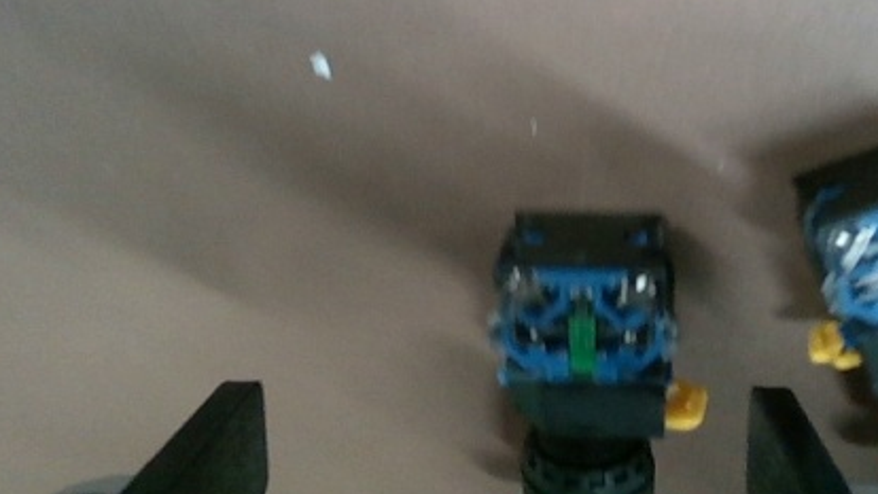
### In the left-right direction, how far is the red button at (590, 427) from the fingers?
right: 1.6 cm

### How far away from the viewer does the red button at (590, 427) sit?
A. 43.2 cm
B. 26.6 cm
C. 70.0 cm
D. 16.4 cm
D. 16.4 cm

